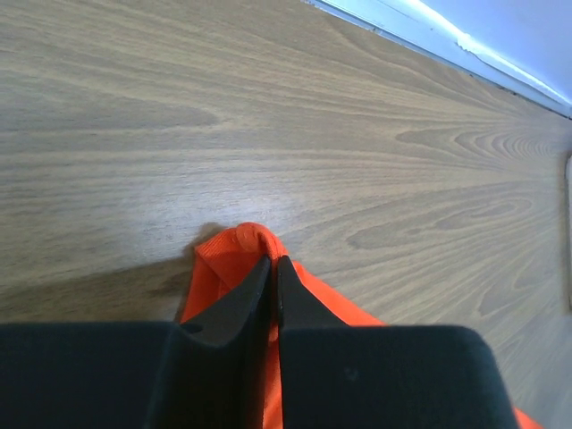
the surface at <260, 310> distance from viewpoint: 3.4 in
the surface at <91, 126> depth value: 5.0 in
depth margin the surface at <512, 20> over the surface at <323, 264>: 5.1 in
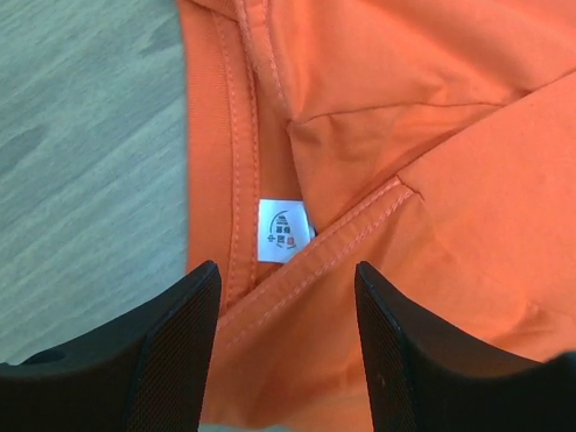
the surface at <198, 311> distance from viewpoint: 4.6 in
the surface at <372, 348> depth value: 4.2 in
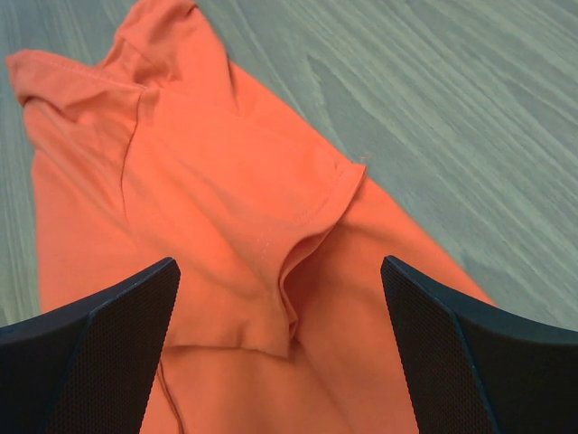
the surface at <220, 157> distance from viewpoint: 9.6 in
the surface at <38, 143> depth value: 10.7 in
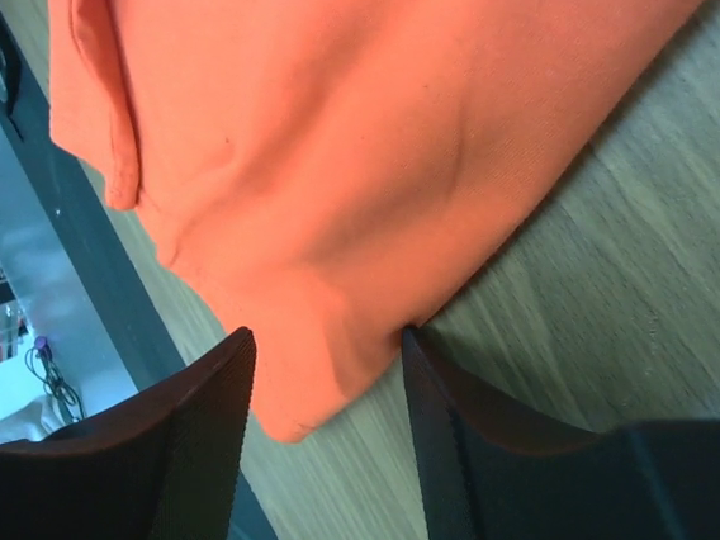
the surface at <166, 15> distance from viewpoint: 6.9 in
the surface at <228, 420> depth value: 4.7 in
